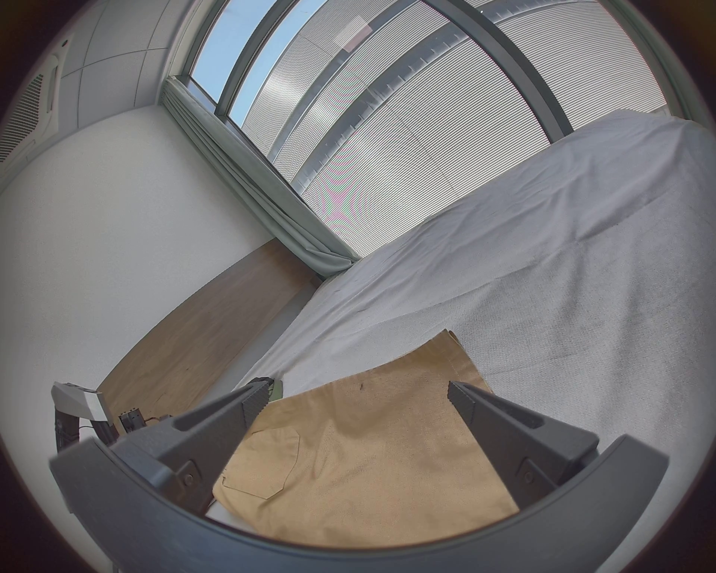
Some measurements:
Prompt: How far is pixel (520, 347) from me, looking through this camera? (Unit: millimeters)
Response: About 152 millimeters.

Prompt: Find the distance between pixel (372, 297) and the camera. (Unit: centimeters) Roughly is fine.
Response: 54 centimeters from the camera.

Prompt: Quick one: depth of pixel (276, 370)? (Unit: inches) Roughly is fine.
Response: Roughly 22 inches.

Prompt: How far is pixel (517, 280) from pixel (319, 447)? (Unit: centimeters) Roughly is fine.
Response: That's roughly 35 centimeters.

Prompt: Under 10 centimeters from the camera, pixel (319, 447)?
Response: No.

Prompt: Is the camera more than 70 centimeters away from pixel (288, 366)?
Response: No.

